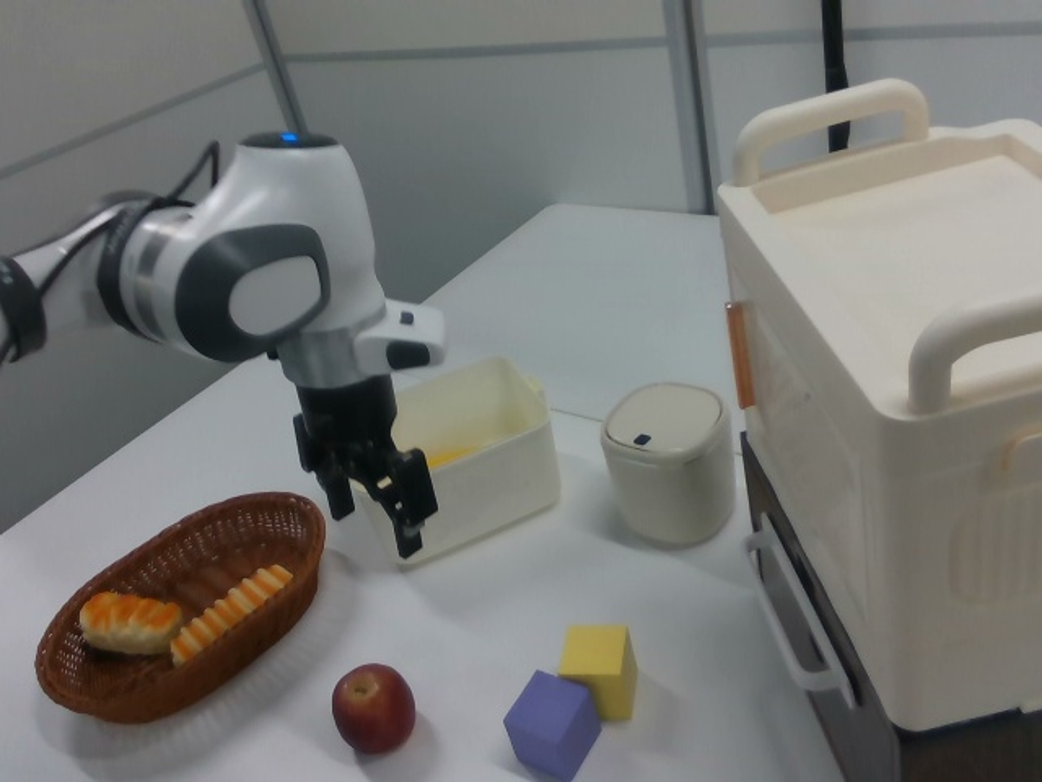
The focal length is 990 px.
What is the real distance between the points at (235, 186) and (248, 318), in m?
0.092
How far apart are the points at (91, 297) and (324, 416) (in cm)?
18.6
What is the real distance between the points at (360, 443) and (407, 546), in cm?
9.7
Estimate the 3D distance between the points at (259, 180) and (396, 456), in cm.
23.9
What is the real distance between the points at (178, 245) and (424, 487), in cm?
27.0
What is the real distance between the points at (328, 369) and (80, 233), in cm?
19.2
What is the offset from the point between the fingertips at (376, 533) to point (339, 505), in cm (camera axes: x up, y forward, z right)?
2.2, 1.8, -3.6
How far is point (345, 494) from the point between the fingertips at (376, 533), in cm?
4.9
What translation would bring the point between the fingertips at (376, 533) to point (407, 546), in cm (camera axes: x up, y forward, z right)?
-0.5, -4.3, 3.2
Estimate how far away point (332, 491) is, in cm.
86.9
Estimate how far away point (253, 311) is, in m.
0.639
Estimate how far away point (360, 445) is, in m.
0.790
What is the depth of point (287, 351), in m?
0.737
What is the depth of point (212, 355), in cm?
64.9
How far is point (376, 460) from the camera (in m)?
0.785
